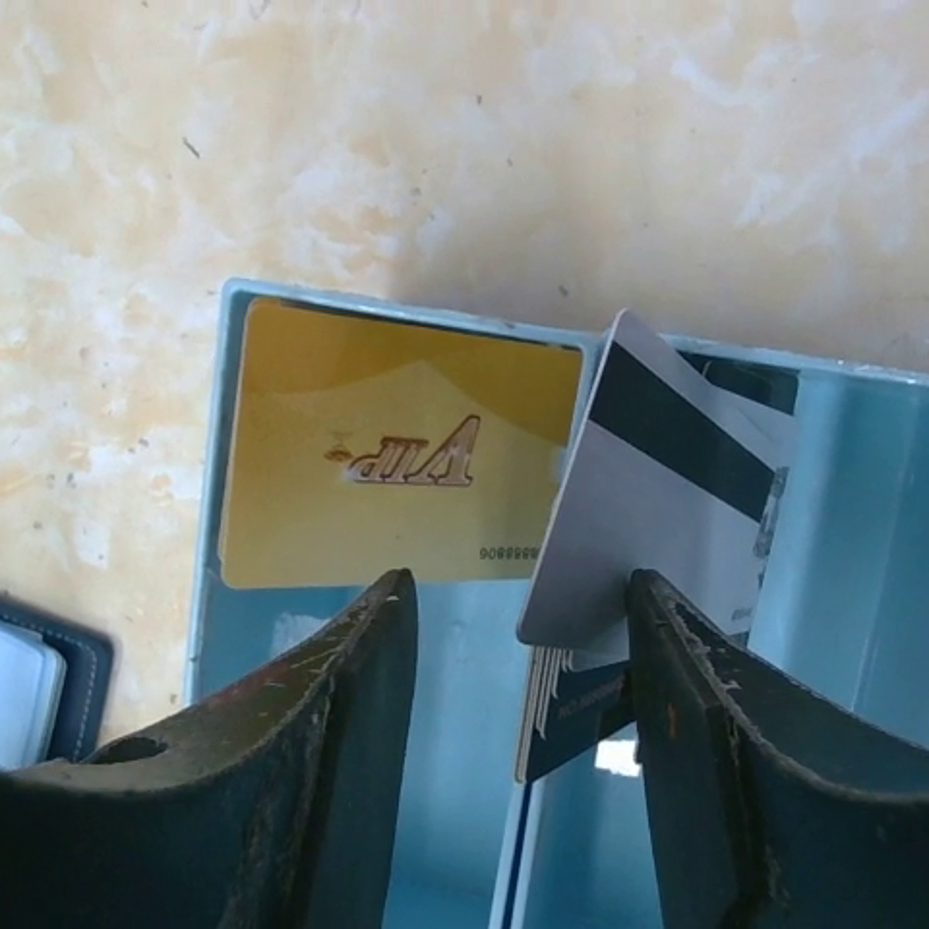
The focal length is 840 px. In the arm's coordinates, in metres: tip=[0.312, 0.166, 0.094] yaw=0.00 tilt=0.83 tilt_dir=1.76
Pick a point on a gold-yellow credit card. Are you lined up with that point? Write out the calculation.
Gold-yellow credit card: pixel (403, 420)
Spot straight below the gripper: (585, 530)
Error right in the picture ≈ -0.025 m
Error up in the picture ≈ 0.029 m
Picture right, in the arm's axes = (cos(yaw), sin(yaw)) = (cos(0.00), sin(0.00)) = (1.000, 0.000)
Picture up, in the arm's axes = (-sin(yaw), cos(yaw)) = (0.000, 1.000)
Move = error right × picture right + error up × picture up = -0.025 × (1.000, 0.000) + 0.029 × (0.000, 1.000) = (-0.025, 0.029) m
Target = tip + move = (0.312, 0.166) + (-0.025, 0.029) = (0.287, 0.195) m
Distance to move = √((-0.025)² + 0.029²) = 0.038 m
Lined up (within 0.02 m)? 0.038 ≥ 0.02, so no
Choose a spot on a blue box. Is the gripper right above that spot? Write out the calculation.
Blue box: pixel (910, 473)
Spot straight below the gripper: (585, 530)
Error right in the picture ≈ 0.080 m
Error up in the picture ≈ 0.017 m
Picture right, in the arm's axes = (cos(yaw), sin(yaw)) = (cos(0.00), sin(0.00)) = (1.000, 0.000)
Picture up, in the arm's axes = (-sin(yaw), cos(yaw)) = (0.000, 1.000)
Move = error right × picture right + error up × picture up = 0.080 × (1.000, 0.000) + 0.017 × (0.000, 1.000) = (0.080, 0.017) m
Target = tip + move = (0.312, 0.166) + (0.080, 0.017) = (0.392, 0.183) m
Distance to move = √(0.080² + 0.017²) = 0.082 m
Lined up (within 0.02 m)? 0.082 ≥ 0.02, so no
